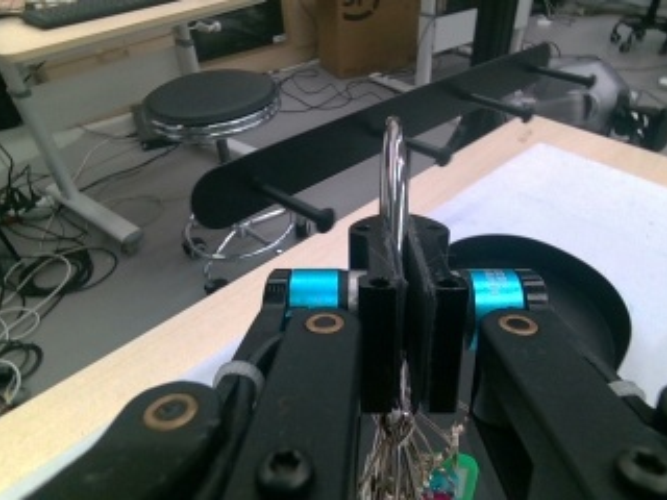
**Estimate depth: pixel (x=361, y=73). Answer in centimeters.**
249.6 centimeters

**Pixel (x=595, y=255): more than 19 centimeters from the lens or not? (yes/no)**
yes

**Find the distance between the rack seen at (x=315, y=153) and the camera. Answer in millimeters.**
188 millimeters

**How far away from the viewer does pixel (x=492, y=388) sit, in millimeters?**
70 millimeters

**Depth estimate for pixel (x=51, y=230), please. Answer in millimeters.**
1546 millimeters

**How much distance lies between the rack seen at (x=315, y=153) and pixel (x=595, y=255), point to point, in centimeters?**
32.9 centimeters

